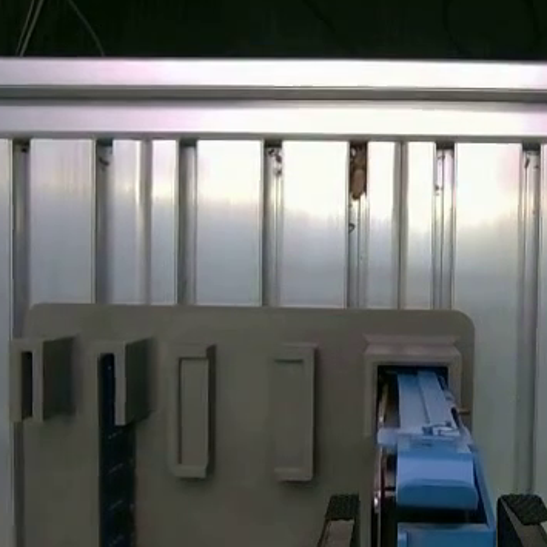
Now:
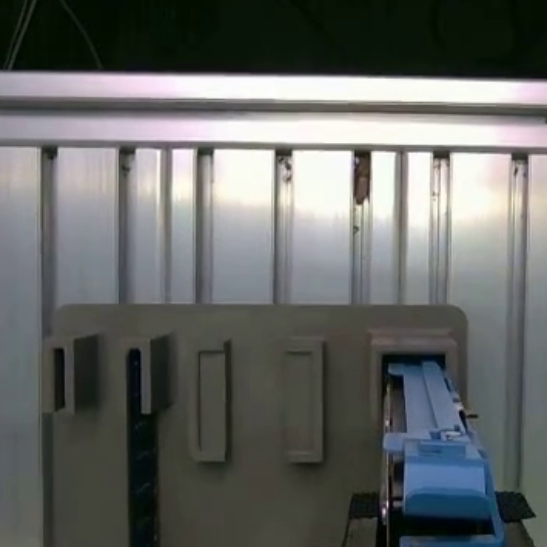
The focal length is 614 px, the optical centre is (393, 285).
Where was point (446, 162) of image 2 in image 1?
[450, 153]
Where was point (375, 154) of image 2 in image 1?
[372, 145]
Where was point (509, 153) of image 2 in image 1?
[519, 143]
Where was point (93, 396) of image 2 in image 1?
[65, 405]
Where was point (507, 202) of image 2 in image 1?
[518, 197]
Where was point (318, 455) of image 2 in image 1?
[308, 473]
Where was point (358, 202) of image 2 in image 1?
[354, 197]
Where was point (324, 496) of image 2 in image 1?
[315, 518]
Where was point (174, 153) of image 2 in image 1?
[155, 144]
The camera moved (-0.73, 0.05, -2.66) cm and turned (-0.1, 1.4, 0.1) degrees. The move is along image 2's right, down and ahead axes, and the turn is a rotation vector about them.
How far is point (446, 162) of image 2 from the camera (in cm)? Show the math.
Same point in image 1: (450, 153)
Lens distortion: small
Without the rotation = (450, 153) rotated by (0.1, -1.4, -0.1) degrees = (435, 152)
Disparity in x = 435 - 446 = -11 px
Pixels from centre = 435 - 393 = 42 px
Depth = (focal length × move right - pixels from centre × move ahead) / disparity = (614 × (-0.73) - 42 × (-2.66)) / (-11) = (-448.22 - (-111.72)) / (-11) = -336.5 / (-11) = 30.6 cm
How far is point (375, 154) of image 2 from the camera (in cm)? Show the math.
Same point in image 1: (372, 145)
Lens distortion: small
Without the rotation = (372, 145) rotated by (0.1, -1.4, -0.1) degrees = (357, 144)
Disparity in x = 357 - 375 = -18 px
Pixels from centre = 357 - 393 = -36 px
Depth = (focal length × move right - pixels from centre × move ahead) / disparity = (614 × (-0.73) - (-36) × (-2.66)) / (-18) = (-448.22 - 95.76) / (-18) = -543.98 / (-18) = 30.2 cm
